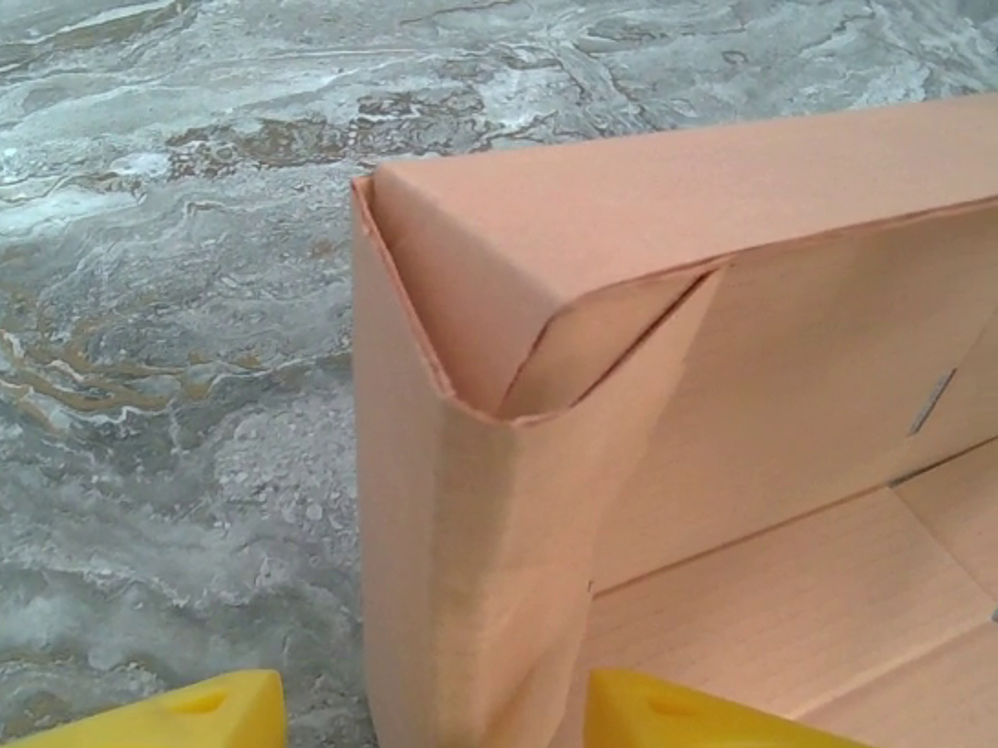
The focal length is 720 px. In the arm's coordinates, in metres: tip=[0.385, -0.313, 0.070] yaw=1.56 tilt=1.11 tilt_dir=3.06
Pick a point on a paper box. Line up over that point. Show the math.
Paper box: pixel (647, 319)
Where the gripper would land: (433, 710)
Gap right in the image ~ 0.011 m
Gap up in the image ~ 0.016 m
Image right, in the arm's axes = (cos(yaw), sin(yaw)) = (cos(1.56), sin(1.56)) = (0.011, 1.000)
Image up, in the arm's axes = (-sin(yaw), cos(yaw)) = (-1.000, 0.011)
Move = gap right * image right + gap up * image up = 0.011 * (0.011, 1.000) + 0.016 * (-1.000, 0.011) = (-0.016, 0.011) m
Goal = tip + move = (0.385, -0.313) + (-0.016, 0.011) = (0.369, -0.302) m
Distance to move = sqrt((-0.016)**2 + 0.011**2) = 0.019 m
Lined up before moving (within 0.02 m)? 0.019 < 0.02, so yes
